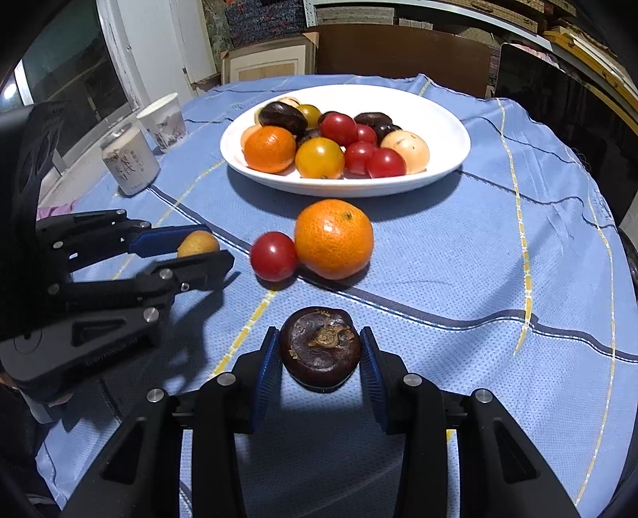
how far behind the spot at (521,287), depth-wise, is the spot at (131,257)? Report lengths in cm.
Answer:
7.3 cm.
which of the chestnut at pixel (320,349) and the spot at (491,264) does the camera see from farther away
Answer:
The spot at (491,264).
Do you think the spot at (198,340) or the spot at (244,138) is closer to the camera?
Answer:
The spot at (198,340).
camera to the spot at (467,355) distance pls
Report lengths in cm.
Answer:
10.6 cm.
